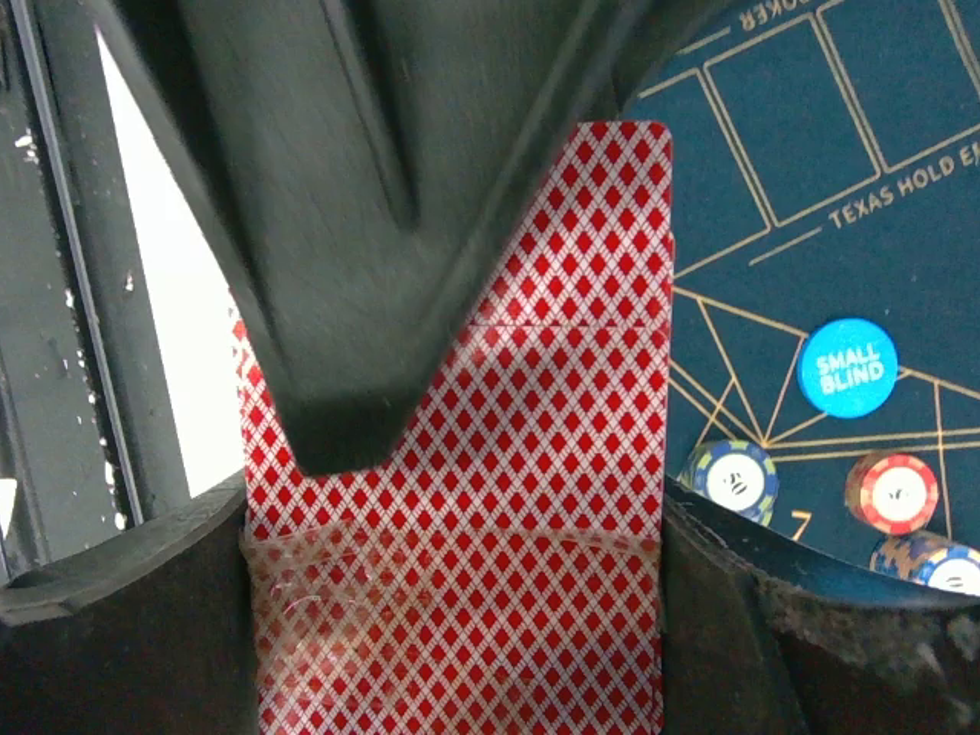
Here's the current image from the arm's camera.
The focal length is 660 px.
Q1. how much further does the gripper need to advance to be level with the blue button at (850, 356)
Roughly is fine.
A1. The forward offset of the blue button at (850, 356) from the gripper's fingertips along the tool axis is 14 cm.

Q2. On which side, left or right, of the fingers is the blue button at (850, 356)?
A2. Aligning the TCP with the blue button at (850, 356) requires a shift to the right.

